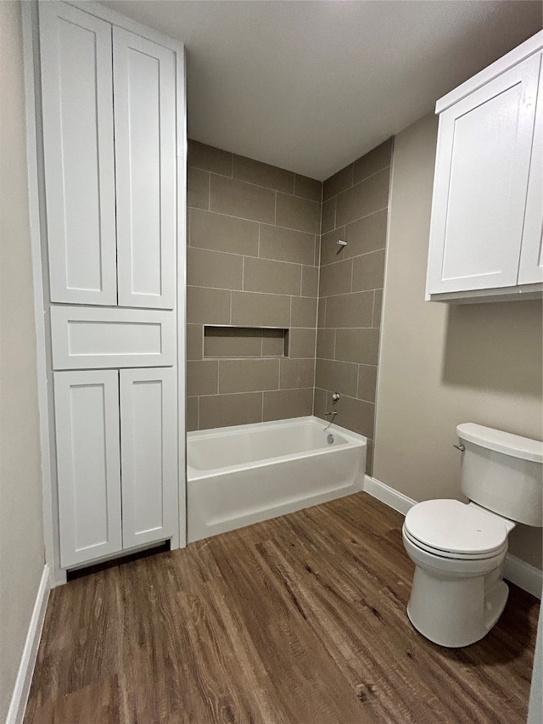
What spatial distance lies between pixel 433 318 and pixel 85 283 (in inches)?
75.8

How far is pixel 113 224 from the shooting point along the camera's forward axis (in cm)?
145

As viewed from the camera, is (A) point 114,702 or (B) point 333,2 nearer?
(A) point 114,702

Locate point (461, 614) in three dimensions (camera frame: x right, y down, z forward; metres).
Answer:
(0.74, 0.99, 1.24)

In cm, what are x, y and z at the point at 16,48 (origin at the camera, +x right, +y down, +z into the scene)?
(-92, -113, 115)

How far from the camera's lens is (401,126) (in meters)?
2.09

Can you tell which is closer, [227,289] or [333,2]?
[333,2]

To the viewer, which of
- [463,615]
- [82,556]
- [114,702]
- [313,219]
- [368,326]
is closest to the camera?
[114,702]

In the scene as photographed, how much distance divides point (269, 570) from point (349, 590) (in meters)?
0.40

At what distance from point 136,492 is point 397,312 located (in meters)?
1.96

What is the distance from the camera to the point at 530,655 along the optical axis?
121cm

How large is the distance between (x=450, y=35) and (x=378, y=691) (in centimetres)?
267

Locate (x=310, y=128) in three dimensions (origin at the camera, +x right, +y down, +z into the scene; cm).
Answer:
(26, -156, 213)

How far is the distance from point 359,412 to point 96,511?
187 cm

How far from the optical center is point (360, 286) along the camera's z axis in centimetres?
252

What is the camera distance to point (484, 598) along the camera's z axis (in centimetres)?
138

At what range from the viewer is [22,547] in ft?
3.60

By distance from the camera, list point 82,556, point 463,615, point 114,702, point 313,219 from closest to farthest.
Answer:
1. point 114,702
2. point 463,615
3. point 82,556
4. point 313,219

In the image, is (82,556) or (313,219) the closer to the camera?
(82,556)

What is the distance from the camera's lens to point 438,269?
5.32 ft

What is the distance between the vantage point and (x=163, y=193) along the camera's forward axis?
1549mm

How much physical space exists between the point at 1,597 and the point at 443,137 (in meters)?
2.49

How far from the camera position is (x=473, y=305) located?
1.75 metres
